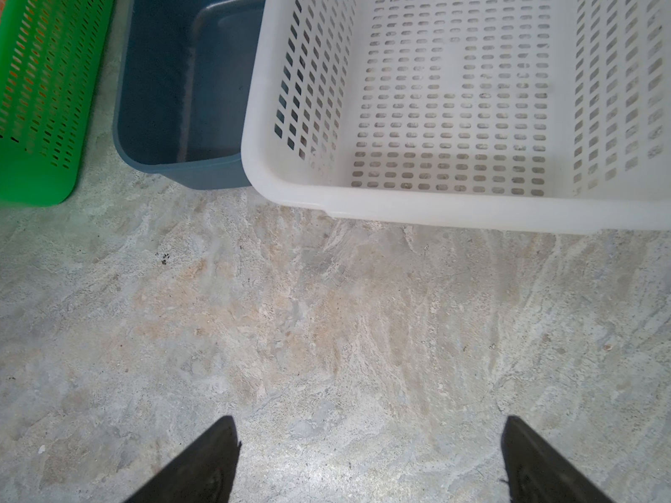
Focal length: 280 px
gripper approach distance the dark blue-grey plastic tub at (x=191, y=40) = 34.6 cm
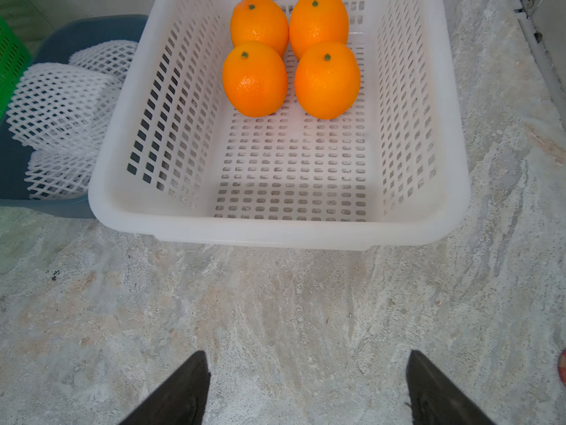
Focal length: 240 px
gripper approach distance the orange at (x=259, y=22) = 29.3 cm
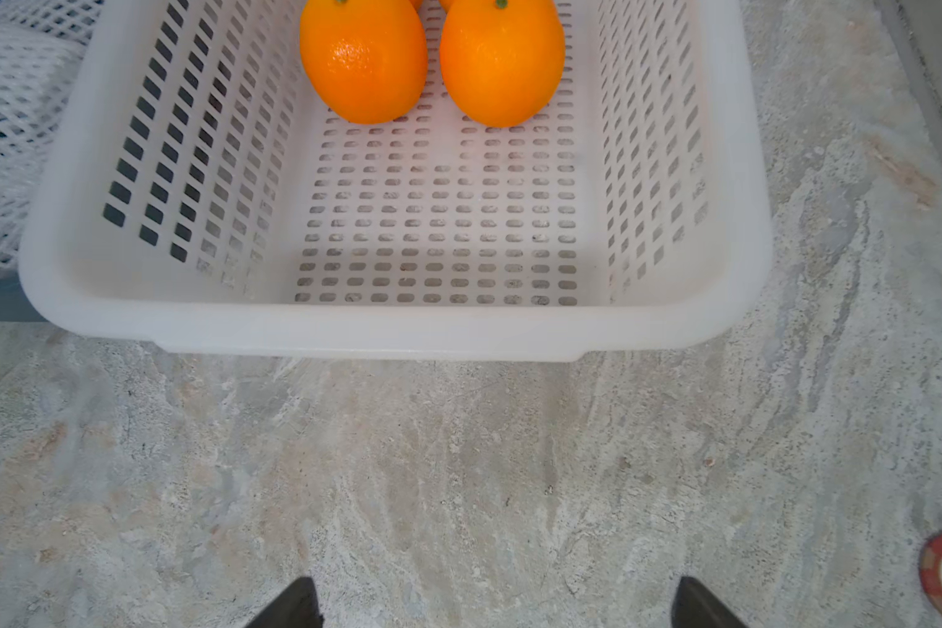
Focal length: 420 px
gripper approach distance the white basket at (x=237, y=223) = 17.8 cm
